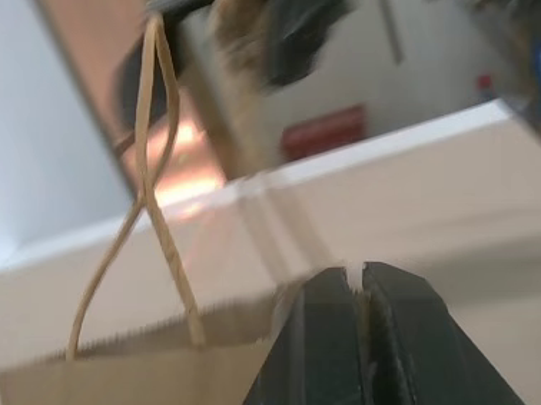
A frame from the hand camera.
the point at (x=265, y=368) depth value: 71 mm
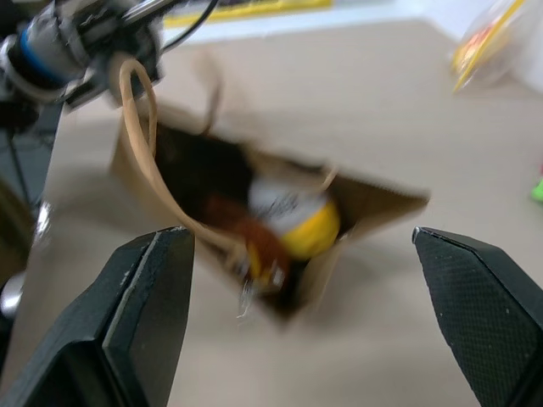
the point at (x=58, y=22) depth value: 258 mm
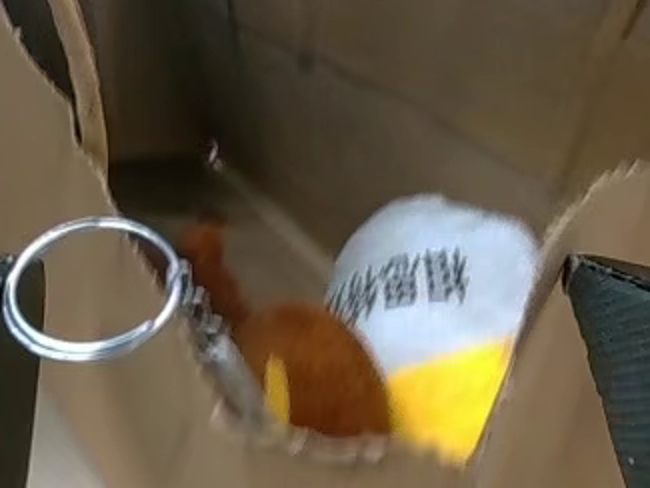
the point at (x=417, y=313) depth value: 177 mm
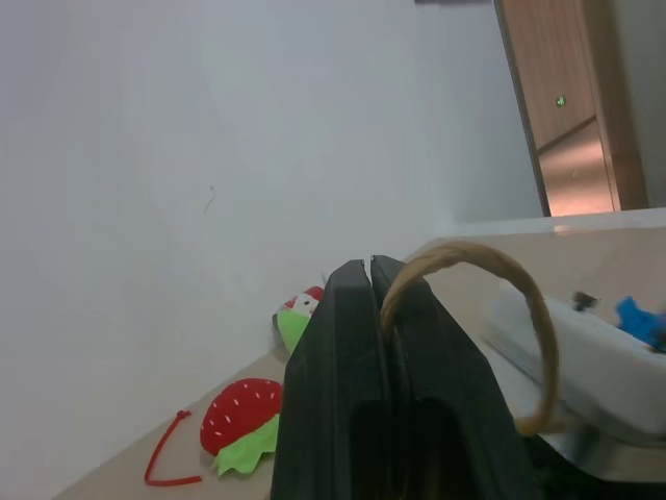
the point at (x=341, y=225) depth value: 736 mm
